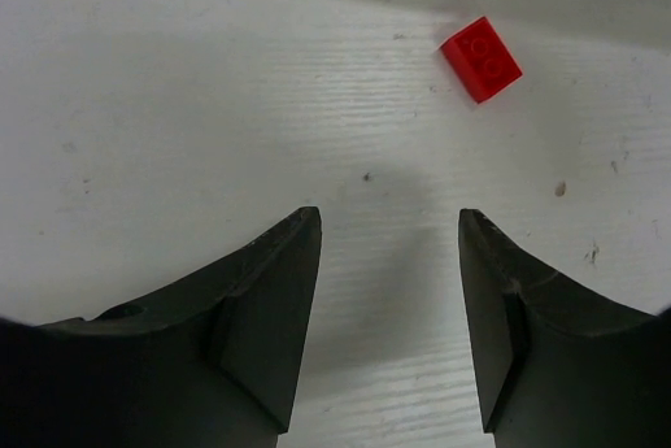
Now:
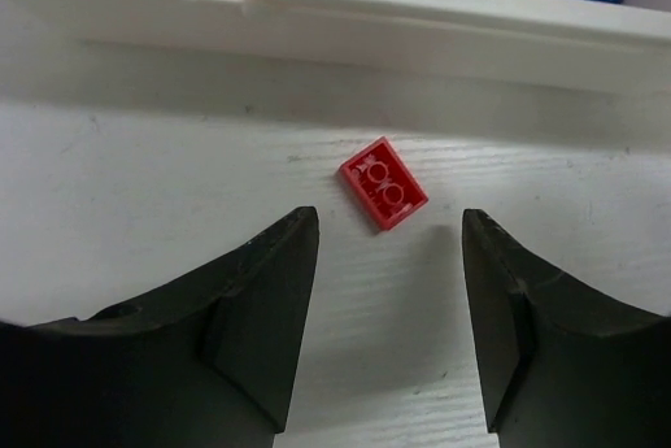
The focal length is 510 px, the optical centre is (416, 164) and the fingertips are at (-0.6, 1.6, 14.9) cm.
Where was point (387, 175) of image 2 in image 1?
[487, 50]
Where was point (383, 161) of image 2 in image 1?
[483, 37]
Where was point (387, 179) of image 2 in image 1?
[487, 53]
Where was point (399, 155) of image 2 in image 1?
[497, 33]
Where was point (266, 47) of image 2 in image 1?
out of view
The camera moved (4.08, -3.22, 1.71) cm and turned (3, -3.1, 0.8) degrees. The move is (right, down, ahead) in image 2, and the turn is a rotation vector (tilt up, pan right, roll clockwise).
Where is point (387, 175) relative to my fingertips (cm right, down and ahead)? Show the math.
Same point in image 1: (487, 50)
Lens distortion: small
Without the rotation = (487, 50) rotated by (-3, 3.1, -0.8) degrees = (513, 76)
Parallax in x = 513 − 387 = 126 px
Pixels from centre = 513 − 416 = 97 px
Depth = (focal length × move right − pixels from centre × move ahead) / parallax = (510 × 4.08 − 97 × 1.71) / 126 = (2080.8 − 165.87) / 126 = 1914.93 / 126 = 15.2 cm
Right of the camera = (x − centre x) × depth / focal length = (387 − 416) × 15.2 / 510 = -0.9 cm
Down from the camera = (y − centre y) × depth / focal length = (175 − 164) × 15.2 / 510 = 0.3 cm
Offset = (right, down, depth) − fingertips = (-0.9, 0.3, 15.2) − (-0.6, 1.6, 14.9) = (-0.3, -1.3, 0.3) cm
Between the fingers? maybe
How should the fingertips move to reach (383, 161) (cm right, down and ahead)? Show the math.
Same point in image 1: (483, 37)
Lens distortion: small
Without the rotation = (483, 37) rotated by (-3, 3.1, -0.8) degrees = (509, 63)
Parallax in x = 509 − 383 = 126 px
Pixels from centre = 509 − 416 = 93 px
Depth = (focal length × move right − pixels from centre × move ahead) / parallax = (510 × 4.08 − 93 × 1.71) / 126 = (2080.8 − 159.03) / 126 = 1921.77 / 126 = 15.3 cm
Right of the camera = (x − centre x) × depth / focal length = (383 − 416) × 15.3 / 510 = -1.0 cm
Down from the camera = (y − centre y) × depth / focal length = (161 − 164) × 15.3 / 510 = -0.1 cm
Offset = (right, down, depth) − fingertips = (-1.0, -0.1, 15.3) − (-0.6, 1.6, 14.9) = (-0.4, -1.7, 0.4) cm
Between the fingers? maybe
